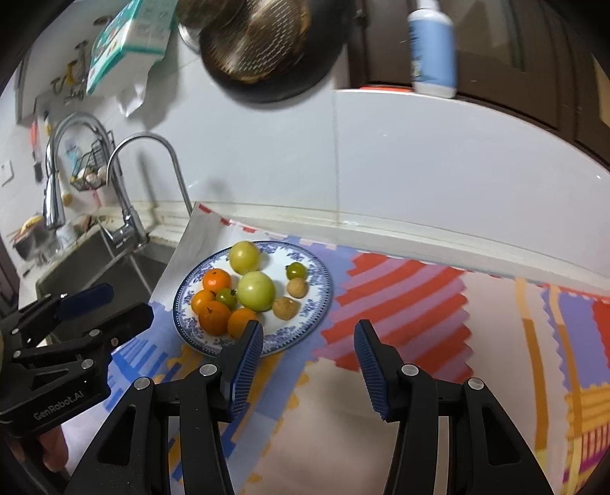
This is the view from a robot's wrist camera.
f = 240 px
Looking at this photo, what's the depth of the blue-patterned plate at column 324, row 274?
0.322 meters.
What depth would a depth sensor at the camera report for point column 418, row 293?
0.294 meters.
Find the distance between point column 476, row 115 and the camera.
0.190 meters.
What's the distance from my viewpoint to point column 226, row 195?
0.426 meters.
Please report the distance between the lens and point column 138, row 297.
0.362 meters.
